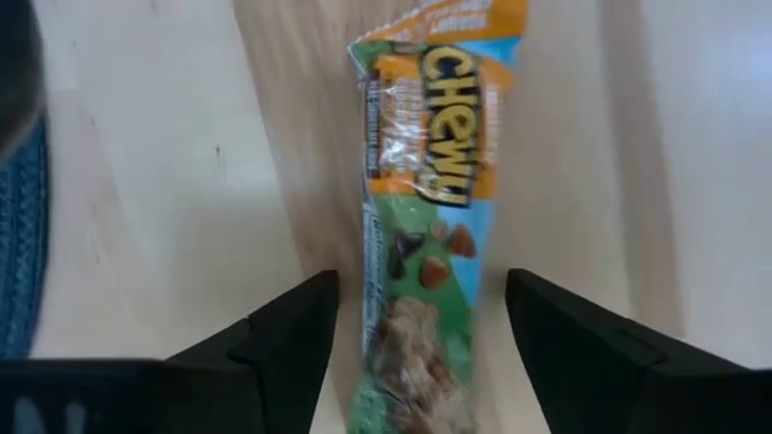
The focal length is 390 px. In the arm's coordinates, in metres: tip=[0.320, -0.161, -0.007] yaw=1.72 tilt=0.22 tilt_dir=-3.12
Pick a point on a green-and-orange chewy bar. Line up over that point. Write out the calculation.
Green-and-orange chewy bar: at (421, 229)
Where the gripper would land: (425, 289)
Error right in the image ≈ -0.003 m
Error up in the image ≈ 0.020 m
Image right, in the arm's axes = (cos(yaw), sin(yaw)) = (cos(1.72), sin(1.72)) = (-0.149, 0.989)
Image up, in the arm's axes = (-sin(yaw), cos(yaw)) = (-0.989, -0.149)
Move = error right * image right + error up * image up = -0.003 * (-0.149, 0.989) + 0.020 * (-0.989, -0.149) = (-0.019, -0.006) m
Goal = tip + move = (0.320, -0.161) + (-0.019, -0.006) = (0.301, -0.167) m
Length of the move = sqrt((-0.019)^2 + (-0.006)^2) = 0.01992 m
Lined up already (within 0.02 m)? 0.01992 < 0.02, so yes
